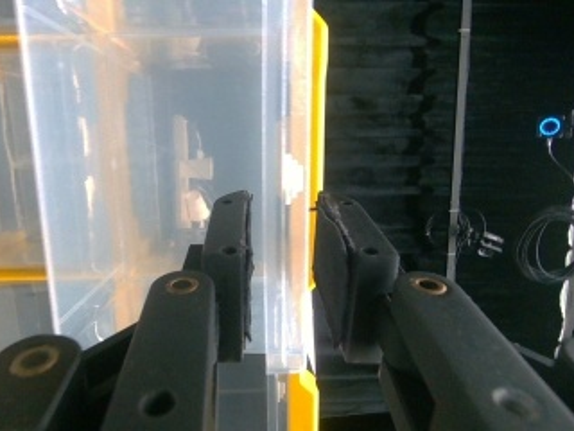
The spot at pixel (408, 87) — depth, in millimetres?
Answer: About 2057 millimetres.
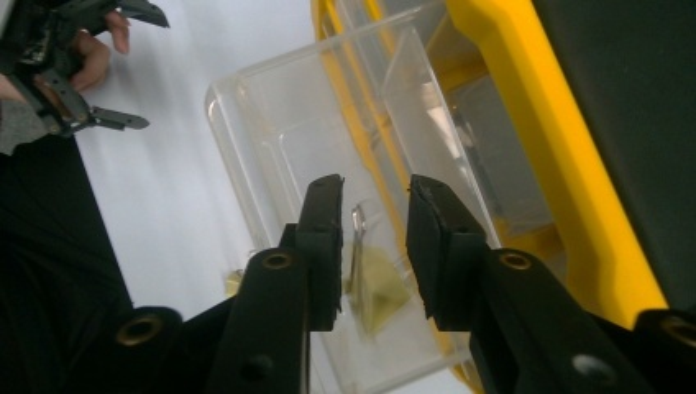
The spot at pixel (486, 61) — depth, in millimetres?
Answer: About 119 millimetres.
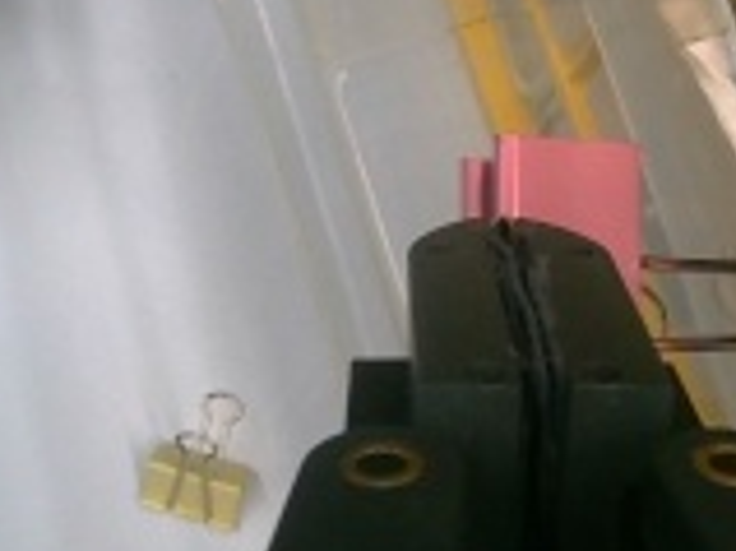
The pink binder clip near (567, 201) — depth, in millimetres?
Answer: About 148 millimetres.
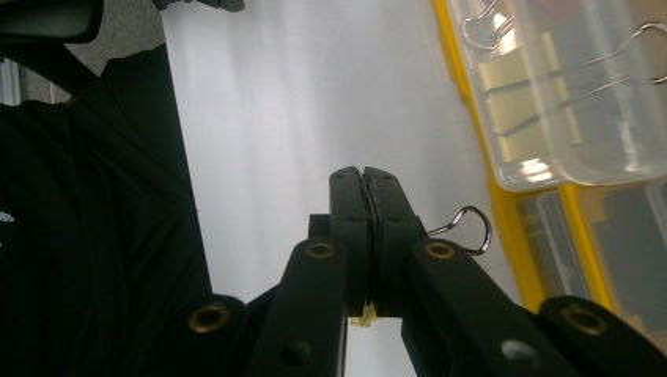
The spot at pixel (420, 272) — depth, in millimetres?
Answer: About 70 millimetres.
